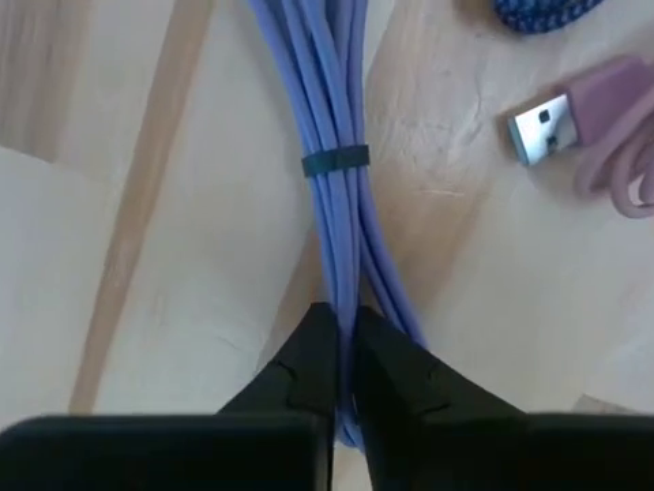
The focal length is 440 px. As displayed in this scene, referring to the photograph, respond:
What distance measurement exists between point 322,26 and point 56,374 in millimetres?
114

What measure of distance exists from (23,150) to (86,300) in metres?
0.041

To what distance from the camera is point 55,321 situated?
11.5cm

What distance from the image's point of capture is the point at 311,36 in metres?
0.090

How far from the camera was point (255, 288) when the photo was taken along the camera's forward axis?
4.50 inches

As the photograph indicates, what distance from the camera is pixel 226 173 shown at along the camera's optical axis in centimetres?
10.6

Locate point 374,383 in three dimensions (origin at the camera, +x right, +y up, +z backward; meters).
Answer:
(0.008, -0.024, -0.078)

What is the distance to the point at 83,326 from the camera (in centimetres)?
11.6

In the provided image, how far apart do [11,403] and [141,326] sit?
48mm

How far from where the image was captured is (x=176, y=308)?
115 millimetres

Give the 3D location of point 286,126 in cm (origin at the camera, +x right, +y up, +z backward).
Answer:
(-1.0, 2.8, -10.4)

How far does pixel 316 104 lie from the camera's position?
0.090m

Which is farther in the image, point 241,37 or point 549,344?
point 549,344

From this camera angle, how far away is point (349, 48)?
9.3 cm

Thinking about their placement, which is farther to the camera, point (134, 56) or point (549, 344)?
point (549, 344)

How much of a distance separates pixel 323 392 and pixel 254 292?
0.055 m

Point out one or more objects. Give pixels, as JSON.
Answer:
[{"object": "dark tie", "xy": [335, 161]}, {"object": "lavender cable", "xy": [333, 205]}]
